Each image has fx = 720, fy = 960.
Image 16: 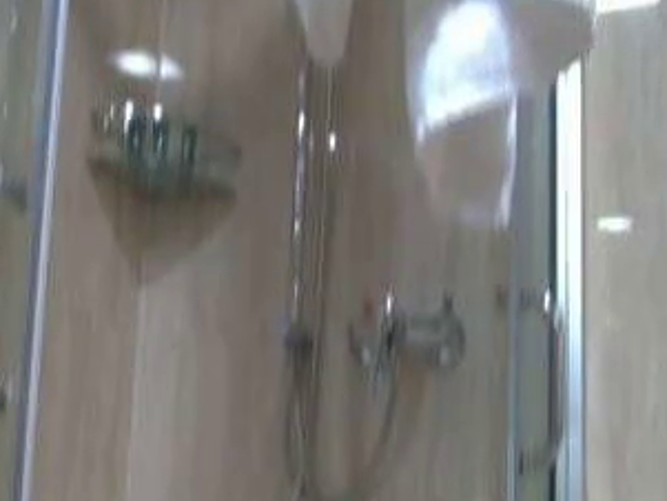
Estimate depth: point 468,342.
4.2 feet
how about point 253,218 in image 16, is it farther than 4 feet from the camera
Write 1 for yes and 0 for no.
1
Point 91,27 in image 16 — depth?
4.6 feet
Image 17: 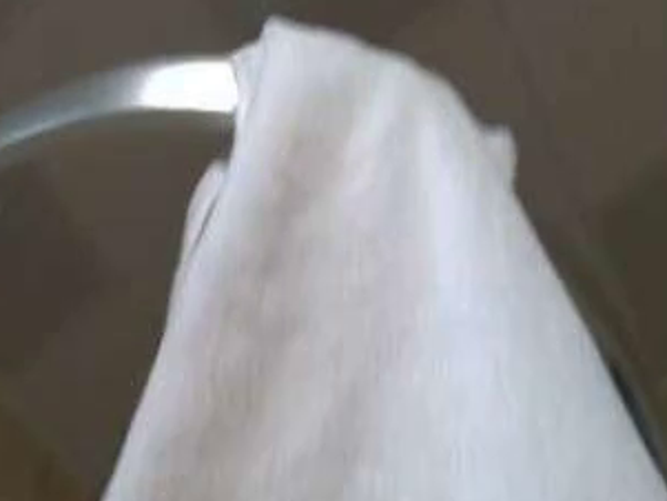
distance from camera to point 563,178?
3.4 feet
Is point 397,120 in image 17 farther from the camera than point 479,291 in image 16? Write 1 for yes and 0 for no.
0
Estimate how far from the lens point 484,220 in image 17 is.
1.3 feet
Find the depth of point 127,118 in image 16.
4.7 feet
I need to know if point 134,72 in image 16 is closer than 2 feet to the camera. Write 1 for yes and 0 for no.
0
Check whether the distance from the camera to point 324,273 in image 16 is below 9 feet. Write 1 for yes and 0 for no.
1
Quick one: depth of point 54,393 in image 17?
3.8 feet
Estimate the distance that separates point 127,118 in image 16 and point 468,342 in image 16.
2.4 feet
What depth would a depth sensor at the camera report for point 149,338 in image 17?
3.7 feet
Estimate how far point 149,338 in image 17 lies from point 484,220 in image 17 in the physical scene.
2.7 feet
